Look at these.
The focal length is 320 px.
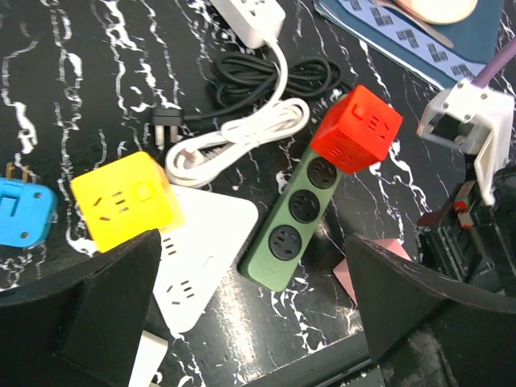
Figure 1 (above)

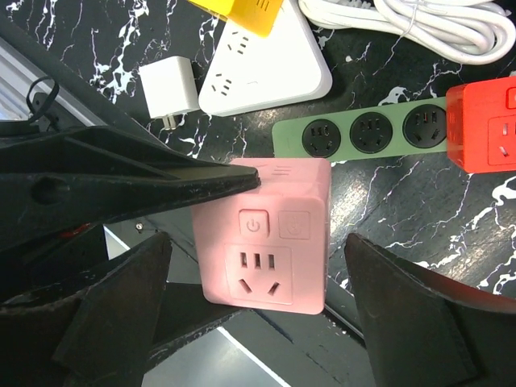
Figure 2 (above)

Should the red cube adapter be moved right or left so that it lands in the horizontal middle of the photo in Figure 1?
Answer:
Left.
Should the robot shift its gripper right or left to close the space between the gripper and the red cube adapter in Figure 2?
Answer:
Right.
